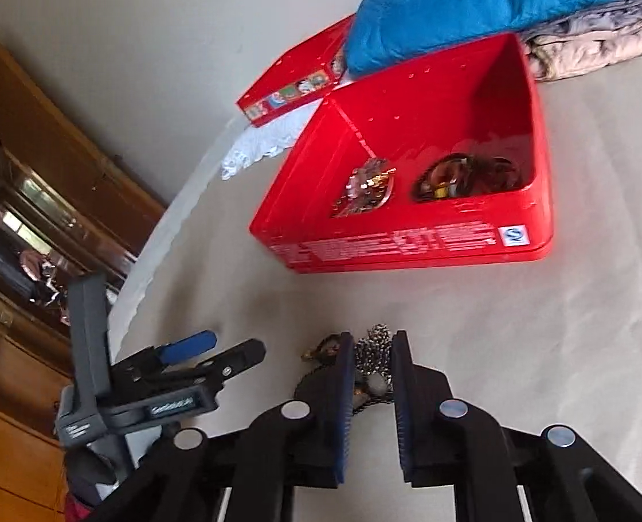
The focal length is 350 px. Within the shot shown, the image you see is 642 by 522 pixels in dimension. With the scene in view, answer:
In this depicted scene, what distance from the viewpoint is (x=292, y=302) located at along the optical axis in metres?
0.33

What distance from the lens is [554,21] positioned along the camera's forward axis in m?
0.26

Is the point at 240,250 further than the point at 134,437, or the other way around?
the point at 240,250

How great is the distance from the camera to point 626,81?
0.21 m

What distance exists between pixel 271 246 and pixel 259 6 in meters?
0.68

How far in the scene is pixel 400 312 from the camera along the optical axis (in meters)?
0.25

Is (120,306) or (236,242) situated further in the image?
(120,306)

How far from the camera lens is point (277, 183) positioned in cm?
35.0

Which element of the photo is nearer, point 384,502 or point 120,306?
point 384,502

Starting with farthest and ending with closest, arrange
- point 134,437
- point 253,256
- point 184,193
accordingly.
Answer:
point 184,193 > point 253,256 > point 134,437

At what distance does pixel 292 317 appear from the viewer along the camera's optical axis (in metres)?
0.32

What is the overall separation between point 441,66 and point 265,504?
40.2 centimetres

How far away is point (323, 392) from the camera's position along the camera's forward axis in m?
0.09

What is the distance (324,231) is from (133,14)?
104.2cm

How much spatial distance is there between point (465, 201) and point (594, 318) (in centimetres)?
10.6

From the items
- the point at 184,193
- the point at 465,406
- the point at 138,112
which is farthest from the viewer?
the point at 138,112

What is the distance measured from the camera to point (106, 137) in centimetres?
136.4

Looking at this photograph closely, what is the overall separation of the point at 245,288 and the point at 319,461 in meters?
0.34

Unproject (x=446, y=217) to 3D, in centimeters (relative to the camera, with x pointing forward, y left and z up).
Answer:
(20.2, -7.6, 2.7)

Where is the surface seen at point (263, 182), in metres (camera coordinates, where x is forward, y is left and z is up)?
(0.538, 0.092, 0.122)

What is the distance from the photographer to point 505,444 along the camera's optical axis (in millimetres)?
60

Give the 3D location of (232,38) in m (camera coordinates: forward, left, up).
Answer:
(0.763, 0.251, 0.568)

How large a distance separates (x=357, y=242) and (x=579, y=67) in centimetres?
29.5
